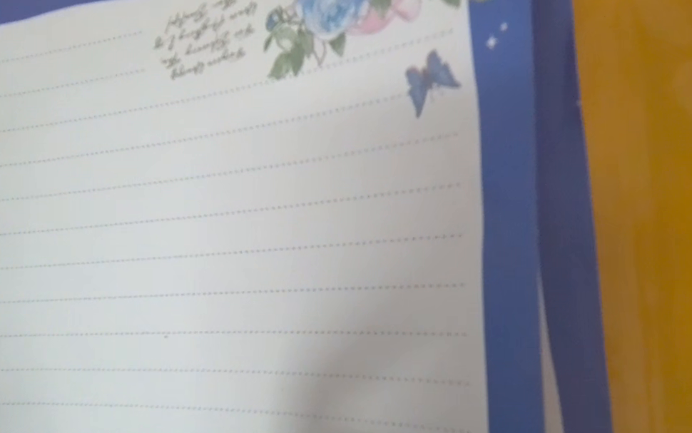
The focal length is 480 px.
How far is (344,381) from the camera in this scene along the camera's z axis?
0.11m

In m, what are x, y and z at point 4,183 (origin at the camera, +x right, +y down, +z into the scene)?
(-0.093, -0.007, 0.139)

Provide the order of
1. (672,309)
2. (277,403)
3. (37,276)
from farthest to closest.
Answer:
(37,276) > (277,403) > (672,309)

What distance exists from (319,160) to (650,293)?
0.07 metres

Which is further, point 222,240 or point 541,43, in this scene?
point 222,240

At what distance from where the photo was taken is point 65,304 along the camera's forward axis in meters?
0.13

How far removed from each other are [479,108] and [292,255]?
0.169ft

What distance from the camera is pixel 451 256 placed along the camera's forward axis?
0.10 meters

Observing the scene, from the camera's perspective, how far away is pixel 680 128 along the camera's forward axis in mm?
94

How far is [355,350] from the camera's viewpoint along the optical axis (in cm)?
10.7

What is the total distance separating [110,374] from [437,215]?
0.310ft

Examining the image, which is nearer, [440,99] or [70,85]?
[440,99]

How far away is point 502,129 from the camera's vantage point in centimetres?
9.9

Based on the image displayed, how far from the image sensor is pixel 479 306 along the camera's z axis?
0.10m

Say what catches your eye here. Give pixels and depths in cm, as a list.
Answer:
- paper (230,272): 11.9 cm

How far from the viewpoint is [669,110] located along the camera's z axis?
0.10 meters

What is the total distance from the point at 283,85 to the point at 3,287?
9.5cm

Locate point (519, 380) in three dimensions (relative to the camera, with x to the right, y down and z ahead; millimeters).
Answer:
(36, 32, 95)
